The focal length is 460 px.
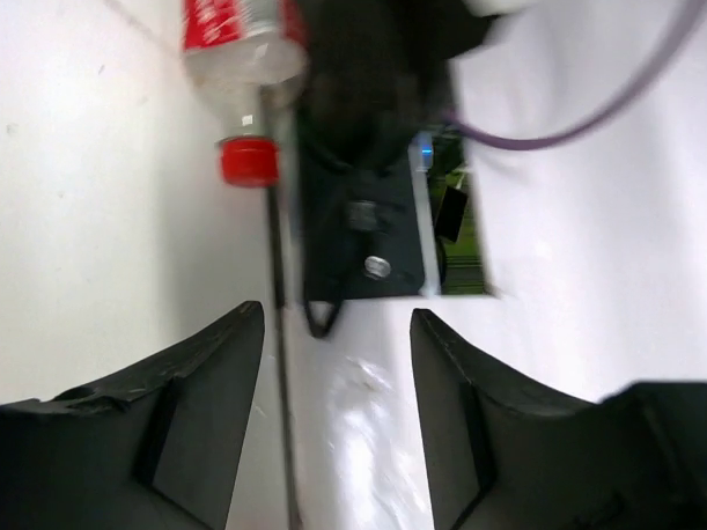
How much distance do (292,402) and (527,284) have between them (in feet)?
0.542

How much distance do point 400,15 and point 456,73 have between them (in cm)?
18.5

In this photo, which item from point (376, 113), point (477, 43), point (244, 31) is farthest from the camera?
point (244, 31)

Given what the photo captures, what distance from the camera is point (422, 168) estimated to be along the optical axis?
284 mm

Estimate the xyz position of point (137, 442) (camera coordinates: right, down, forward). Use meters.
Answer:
(-0.032, 0.026, 0.066)

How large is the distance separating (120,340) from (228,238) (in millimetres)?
70

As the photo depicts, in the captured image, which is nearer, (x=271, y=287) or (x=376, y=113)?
(x=376, y=113)

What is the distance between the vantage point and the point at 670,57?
1.287 feet

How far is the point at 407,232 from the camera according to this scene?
259 millimetres

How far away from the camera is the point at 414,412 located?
0.242 m

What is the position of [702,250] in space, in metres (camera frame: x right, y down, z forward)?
(0.271, -0.011, 0.349)

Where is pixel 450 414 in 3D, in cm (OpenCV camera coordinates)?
(1.9, 2.9, 8.8)

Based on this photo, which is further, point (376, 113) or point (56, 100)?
point (56, 100)

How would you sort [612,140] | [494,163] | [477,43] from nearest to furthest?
1. [477,43]
2. [494,163]
3. [612,140]

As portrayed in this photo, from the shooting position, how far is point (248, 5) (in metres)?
0.206

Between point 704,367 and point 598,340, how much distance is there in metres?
0.094

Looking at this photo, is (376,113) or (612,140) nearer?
(376,113)

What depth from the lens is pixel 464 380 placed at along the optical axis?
0.086 metres

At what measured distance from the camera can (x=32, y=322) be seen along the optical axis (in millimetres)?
200

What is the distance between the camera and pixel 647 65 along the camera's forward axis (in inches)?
14.94

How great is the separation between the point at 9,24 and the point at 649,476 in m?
0.306

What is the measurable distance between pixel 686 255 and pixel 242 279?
329 mm

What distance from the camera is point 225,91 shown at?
23.0cm
